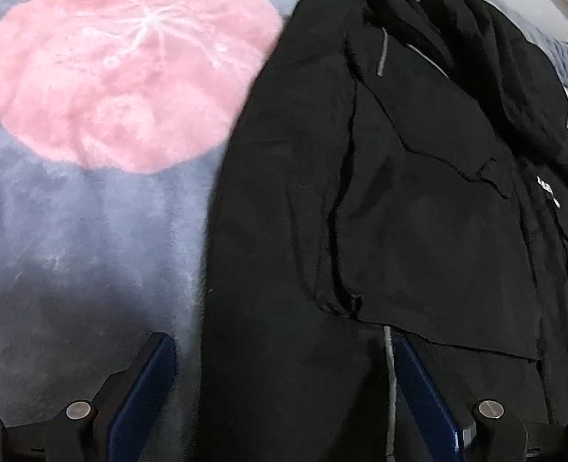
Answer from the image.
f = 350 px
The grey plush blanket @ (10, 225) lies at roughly 9 cm from the camera.
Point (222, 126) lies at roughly 15 cm from the camera.
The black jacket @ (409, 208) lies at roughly 16 cm from the camera.
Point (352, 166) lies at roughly 15 cm from the camera.
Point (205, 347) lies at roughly 11 cm from the camera.
